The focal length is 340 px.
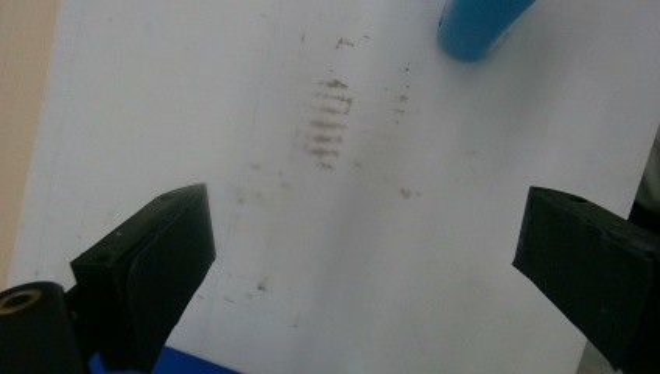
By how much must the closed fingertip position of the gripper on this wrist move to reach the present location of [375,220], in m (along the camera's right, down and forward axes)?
(0.027, 0.019, 0.160)

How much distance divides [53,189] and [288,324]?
0.25 m

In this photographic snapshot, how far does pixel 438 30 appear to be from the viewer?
25.6 centimetres

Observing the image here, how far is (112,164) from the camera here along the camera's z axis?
30.2cm

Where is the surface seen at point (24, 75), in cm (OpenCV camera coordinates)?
(-28.3, -10.3, 31.0)

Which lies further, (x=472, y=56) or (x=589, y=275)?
(x=472, y=56)

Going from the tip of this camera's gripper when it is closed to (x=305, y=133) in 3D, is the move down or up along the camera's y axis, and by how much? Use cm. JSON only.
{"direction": "up", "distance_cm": 5.2}

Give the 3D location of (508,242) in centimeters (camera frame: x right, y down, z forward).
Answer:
(13.8, 4.3, 26.1)

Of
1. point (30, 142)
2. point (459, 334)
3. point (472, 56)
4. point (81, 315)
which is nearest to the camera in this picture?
point (81, 315)

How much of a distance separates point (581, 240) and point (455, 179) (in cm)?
20.2

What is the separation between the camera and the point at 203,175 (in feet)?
0.96

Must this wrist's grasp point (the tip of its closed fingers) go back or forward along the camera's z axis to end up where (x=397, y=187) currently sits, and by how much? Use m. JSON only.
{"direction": "forward", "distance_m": 0.157}

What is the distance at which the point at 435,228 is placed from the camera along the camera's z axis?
26.8 cm

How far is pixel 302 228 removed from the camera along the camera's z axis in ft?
0.92

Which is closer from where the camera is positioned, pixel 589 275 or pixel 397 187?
pixel 589 275

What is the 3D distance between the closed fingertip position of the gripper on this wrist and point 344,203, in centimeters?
16.3

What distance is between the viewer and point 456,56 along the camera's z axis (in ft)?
0.84

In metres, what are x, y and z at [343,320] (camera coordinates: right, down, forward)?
(0.011, 0.110, 0.281)

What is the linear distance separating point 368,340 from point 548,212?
0.23m

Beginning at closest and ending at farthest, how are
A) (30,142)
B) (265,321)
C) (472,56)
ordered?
(472,56)
(265,321)
(30,142)

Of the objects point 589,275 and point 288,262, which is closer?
point 589,275

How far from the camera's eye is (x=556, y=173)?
255mm

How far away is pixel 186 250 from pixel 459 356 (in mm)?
263

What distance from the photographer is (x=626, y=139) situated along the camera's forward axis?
0.813 ft

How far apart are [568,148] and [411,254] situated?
0.469 ft

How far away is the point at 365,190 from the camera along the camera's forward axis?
274 mm
